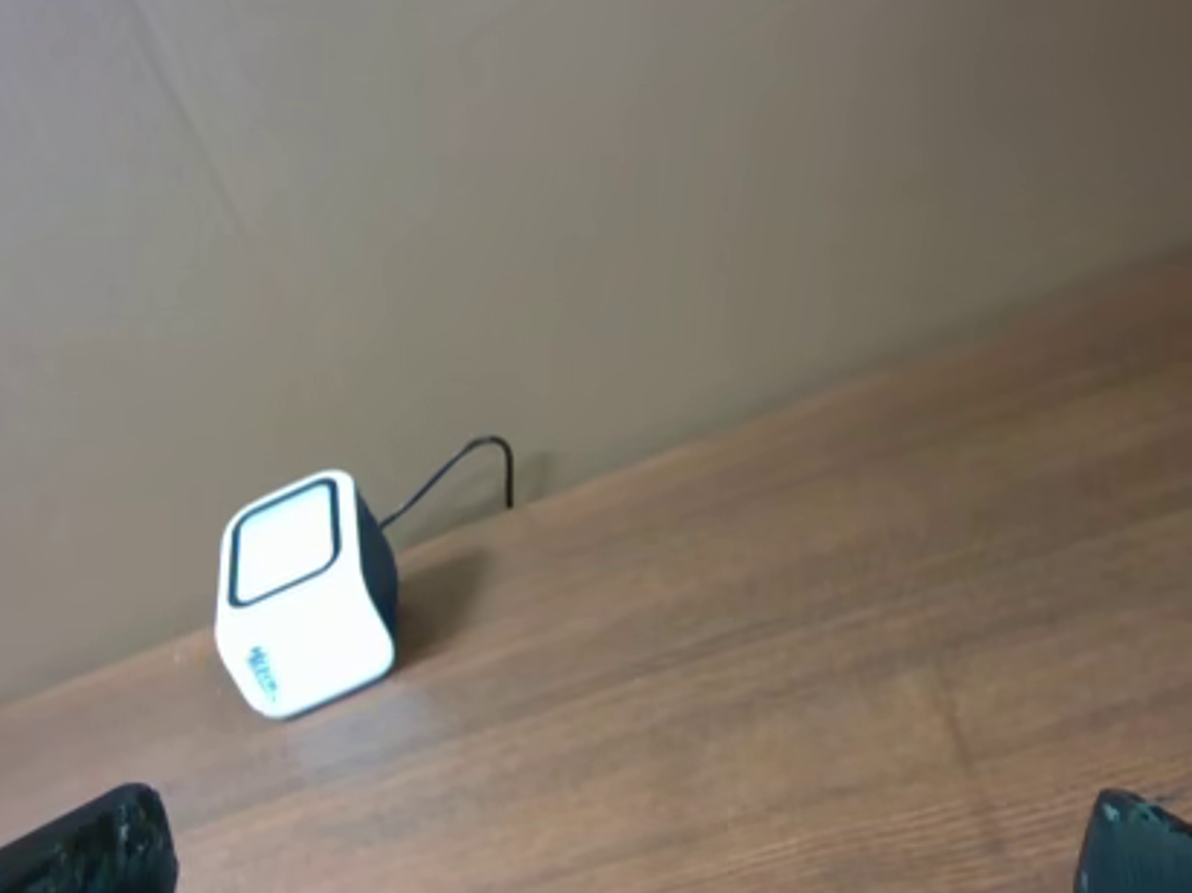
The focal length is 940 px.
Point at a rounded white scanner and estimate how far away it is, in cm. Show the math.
Location: (308, 563)
Opposite edges: (216, 632), (392, 557)
Apparent size = √((392 − 216)² + (632 − 557)²) = 191 px
Actual size ≈ 10.3 cm
Depth = focal length × actual size / apparent size = 940 × 10.3 / 191 = 50.7 cm
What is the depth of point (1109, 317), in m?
0.546
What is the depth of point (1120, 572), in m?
0.364
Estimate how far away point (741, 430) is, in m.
0.614
